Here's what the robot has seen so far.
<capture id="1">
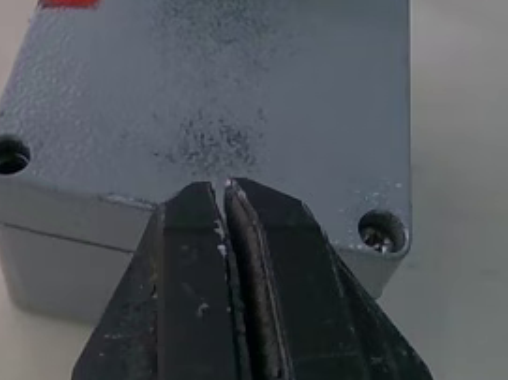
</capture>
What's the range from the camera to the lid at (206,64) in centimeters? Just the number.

13

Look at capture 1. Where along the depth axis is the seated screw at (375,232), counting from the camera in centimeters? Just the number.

12

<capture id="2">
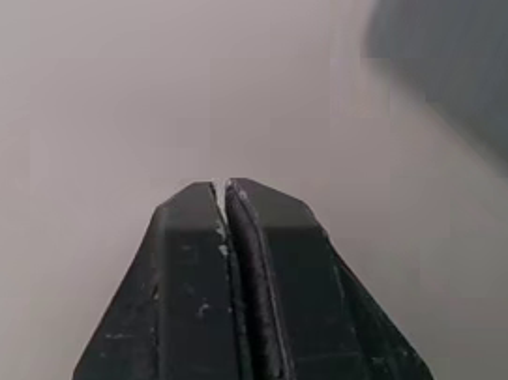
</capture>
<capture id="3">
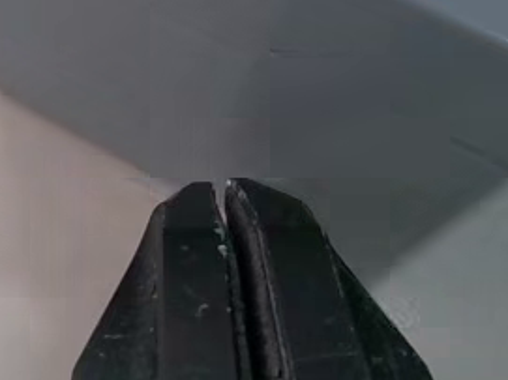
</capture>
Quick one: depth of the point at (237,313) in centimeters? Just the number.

7

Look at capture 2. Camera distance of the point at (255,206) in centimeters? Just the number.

8

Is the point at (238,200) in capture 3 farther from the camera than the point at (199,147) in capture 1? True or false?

False

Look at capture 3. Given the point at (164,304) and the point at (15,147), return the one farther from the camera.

point at (15,147)

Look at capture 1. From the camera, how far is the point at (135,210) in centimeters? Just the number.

11

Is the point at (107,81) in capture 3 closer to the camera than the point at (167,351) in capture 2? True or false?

False

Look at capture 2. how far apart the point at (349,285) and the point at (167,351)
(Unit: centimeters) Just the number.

2

